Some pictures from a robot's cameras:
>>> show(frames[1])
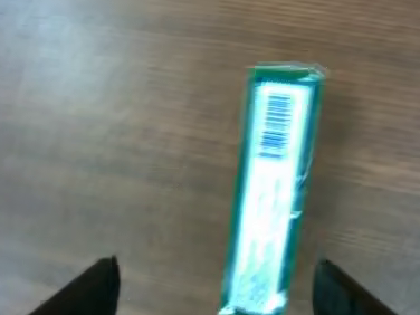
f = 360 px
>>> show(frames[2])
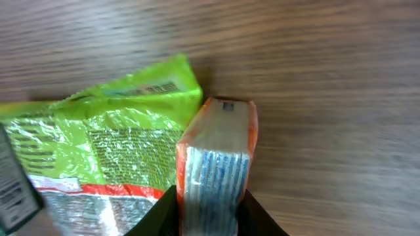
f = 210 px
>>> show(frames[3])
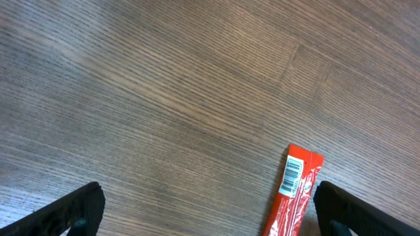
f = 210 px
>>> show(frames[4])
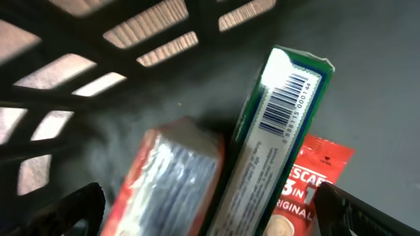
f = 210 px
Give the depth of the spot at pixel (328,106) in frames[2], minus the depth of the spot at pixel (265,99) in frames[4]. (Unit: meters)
0.025 m
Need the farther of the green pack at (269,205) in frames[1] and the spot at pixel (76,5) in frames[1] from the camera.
the spot at pixel (76,5) in frames[1]
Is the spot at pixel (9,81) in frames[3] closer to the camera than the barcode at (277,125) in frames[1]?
nope
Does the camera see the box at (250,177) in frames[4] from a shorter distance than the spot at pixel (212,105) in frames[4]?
yep
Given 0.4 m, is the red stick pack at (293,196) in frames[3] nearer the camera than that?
yep
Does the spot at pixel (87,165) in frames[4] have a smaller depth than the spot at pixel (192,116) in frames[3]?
yep
